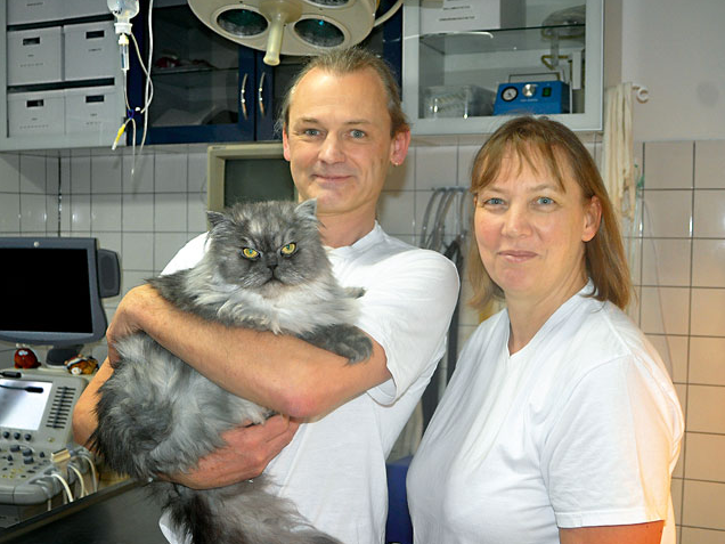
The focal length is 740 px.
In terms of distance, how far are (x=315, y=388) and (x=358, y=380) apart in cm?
8

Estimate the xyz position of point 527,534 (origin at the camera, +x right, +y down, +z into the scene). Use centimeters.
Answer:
(25, 41, 116)

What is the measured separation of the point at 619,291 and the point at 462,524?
0.48 meters

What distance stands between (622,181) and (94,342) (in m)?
2.11

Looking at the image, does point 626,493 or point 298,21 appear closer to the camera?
point 626,493

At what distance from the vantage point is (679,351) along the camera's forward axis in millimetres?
2968

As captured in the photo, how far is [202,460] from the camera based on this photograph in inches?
48.8

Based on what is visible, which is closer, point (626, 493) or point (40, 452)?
point (626, 493)

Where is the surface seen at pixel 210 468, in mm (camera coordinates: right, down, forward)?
(-256, 330, 1237)

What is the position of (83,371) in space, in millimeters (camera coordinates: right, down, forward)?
(-1096, 390, 2866)

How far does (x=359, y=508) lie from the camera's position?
4.15 feet

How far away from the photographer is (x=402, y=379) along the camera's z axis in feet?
3.96

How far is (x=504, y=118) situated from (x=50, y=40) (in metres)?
2.10

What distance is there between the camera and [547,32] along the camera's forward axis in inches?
111

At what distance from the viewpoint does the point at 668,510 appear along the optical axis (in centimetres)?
112

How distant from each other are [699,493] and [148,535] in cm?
219

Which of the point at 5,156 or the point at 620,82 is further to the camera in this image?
the point at 5,156

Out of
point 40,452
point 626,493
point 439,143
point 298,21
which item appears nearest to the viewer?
point 626,493

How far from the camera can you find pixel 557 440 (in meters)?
1.11

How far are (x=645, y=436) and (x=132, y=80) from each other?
2.78 metres

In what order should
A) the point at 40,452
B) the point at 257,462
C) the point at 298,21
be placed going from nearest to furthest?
the point at 257,462
the point at 298,21
the point at 40,452

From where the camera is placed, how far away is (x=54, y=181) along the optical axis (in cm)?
386

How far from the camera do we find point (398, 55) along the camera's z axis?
2830 mm
